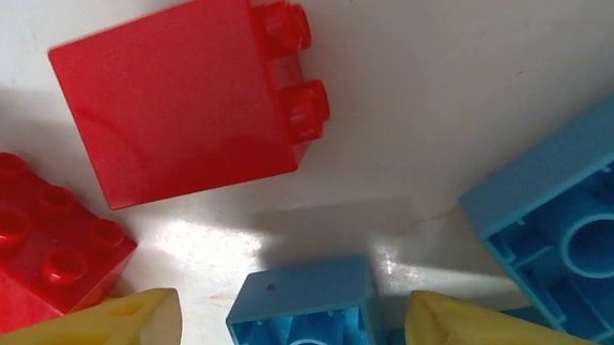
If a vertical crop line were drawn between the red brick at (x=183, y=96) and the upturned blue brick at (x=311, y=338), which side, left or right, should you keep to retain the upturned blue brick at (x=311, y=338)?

right

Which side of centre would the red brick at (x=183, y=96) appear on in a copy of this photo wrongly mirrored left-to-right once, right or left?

right

